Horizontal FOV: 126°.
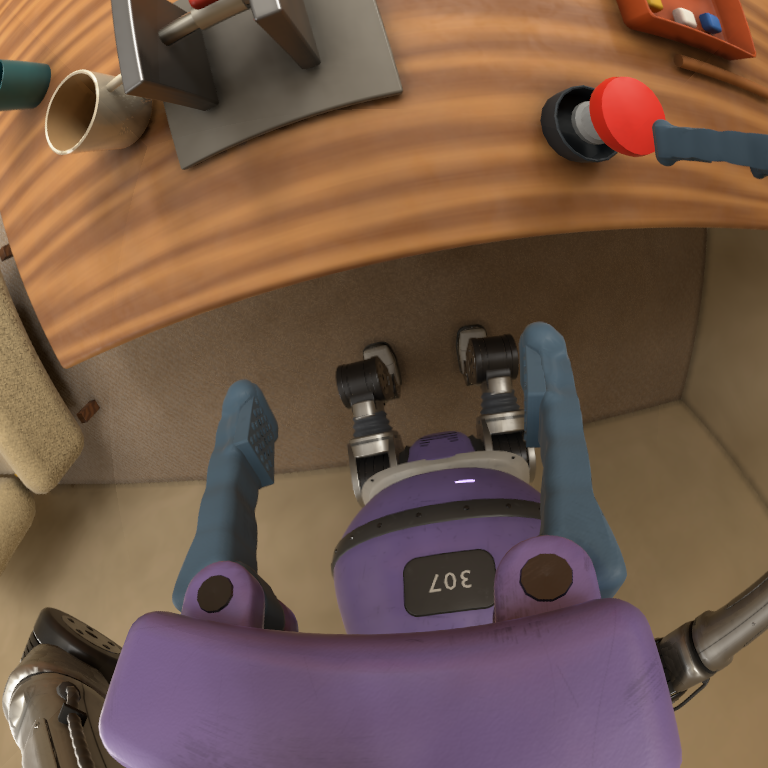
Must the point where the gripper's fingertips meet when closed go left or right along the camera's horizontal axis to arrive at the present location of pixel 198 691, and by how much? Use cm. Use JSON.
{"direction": "left", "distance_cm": 2.8}

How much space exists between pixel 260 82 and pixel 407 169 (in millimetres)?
175

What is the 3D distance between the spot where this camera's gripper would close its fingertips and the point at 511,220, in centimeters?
27.7

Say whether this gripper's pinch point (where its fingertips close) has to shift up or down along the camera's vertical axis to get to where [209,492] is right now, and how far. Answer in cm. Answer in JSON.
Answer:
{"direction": "down", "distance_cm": 3.3}

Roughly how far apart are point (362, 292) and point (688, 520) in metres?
1.42

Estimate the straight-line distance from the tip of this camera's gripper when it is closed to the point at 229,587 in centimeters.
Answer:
9.5

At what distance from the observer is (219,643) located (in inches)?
1.50

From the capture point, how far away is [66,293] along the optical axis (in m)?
0.36

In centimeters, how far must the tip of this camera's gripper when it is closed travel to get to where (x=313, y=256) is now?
26.0

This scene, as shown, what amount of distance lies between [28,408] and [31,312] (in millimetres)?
663

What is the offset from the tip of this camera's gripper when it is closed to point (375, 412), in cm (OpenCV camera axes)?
(-2.3, 7.3, 74.3)

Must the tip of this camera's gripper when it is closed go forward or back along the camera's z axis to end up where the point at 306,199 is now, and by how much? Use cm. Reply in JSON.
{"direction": "forward", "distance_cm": 17.7}

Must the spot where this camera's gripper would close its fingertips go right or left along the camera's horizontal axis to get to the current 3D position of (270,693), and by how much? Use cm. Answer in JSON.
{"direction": "left", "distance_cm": 1.7}

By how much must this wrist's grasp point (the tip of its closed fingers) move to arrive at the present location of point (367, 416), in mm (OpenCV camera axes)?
(-43, 82, 736)

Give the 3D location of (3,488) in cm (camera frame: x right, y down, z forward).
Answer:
(-159.2, 43.7, 78.6)

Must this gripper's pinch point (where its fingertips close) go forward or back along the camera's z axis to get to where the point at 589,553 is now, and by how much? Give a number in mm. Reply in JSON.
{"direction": "back", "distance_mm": 84}

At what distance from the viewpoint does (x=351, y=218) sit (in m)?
0.32

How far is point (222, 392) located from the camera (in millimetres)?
1369

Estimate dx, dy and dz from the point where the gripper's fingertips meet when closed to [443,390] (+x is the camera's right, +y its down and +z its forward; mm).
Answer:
(225, 26, 1190)

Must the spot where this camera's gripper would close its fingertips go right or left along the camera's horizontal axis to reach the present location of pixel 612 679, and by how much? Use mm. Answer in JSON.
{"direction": "right", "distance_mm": 24}
